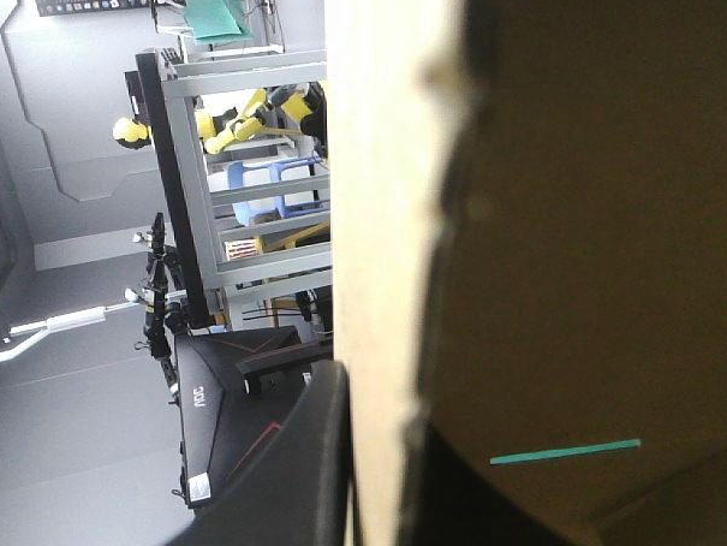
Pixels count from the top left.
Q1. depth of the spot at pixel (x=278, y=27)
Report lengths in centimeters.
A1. Approx. 502.8 cm

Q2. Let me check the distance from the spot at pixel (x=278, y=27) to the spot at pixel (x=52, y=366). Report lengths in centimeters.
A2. Approx. 322.2 cm

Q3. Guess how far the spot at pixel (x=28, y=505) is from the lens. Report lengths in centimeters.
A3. Approx. 296.1 cm

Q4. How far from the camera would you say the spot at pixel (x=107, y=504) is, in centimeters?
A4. Approx. 296.1 cm

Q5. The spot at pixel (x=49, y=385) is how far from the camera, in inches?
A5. Approx. 142.8 in

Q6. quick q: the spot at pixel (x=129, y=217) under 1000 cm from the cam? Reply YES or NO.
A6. YES

